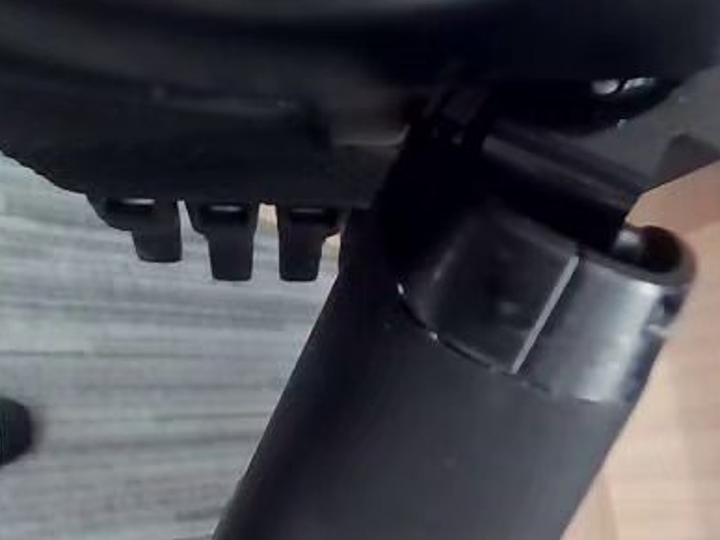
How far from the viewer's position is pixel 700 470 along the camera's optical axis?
0.672 m

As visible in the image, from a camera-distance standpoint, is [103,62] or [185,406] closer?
[103,62]

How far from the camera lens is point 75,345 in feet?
1.698

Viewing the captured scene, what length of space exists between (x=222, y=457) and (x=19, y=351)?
8.66 inches

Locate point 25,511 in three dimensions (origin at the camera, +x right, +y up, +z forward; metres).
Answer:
(-0.295, -0.210, 0.445)

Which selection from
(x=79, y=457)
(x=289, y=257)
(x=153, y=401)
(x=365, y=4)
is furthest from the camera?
(x=153, y=401)

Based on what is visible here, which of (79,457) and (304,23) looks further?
(79,457)

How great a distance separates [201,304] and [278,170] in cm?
55.9

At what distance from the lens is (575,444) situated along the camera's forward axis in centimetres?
5.1

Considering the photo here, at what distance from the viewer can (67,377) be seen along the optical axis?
0.504m

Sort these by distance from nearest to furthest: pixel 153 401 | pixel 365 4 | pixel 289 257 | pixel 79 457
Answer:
pixel 365 4
pixel 289 257
pixel 79 457
pixel 153 401

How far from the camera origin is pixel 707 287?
0.703 m

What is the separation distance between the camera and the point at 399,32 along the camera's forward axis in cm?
4.5

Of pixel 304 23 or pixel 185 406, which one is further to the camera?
pixel 185 406

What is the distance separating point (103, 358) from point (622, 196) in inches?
21.88

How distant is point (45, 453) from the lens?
0.470 metres

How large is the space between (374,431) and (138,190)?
0.185 ft

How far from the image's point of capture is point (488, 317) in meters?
0.049

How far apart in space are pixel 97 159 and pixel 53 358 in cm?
51.3

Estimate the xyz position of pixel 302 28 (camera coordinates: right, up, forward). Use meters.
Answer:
(-0.004, 0.017, 0.044)

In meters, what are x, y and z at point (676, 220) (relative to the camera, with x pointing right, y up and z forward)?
(0.356, 0.051, 0.684)

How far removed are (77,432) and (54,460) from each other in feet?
0.102

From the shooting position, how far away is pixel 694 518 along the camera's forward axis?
0.666 meters
